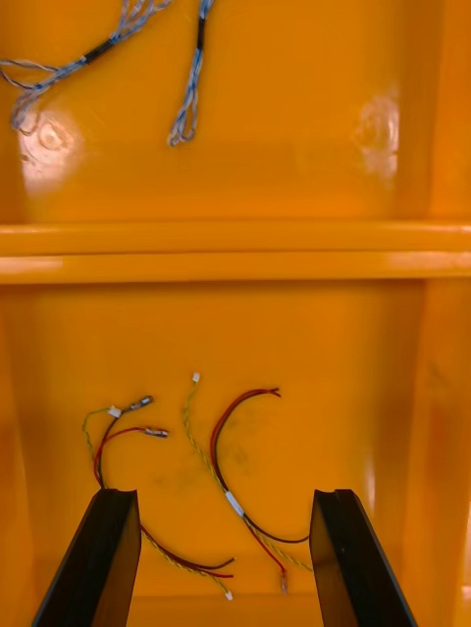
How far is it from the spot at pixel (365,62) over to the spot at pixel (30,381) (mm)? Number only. 318
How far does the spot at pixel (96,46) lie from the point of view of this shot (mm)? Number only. 241
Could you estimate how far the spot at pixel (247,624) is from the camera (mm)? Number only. 299
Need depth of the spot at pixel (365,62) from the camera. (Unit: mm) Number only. 249
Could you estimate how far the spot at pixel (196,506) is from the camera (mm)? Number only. 303
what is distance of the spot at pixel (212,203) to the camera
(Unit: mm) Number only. 262
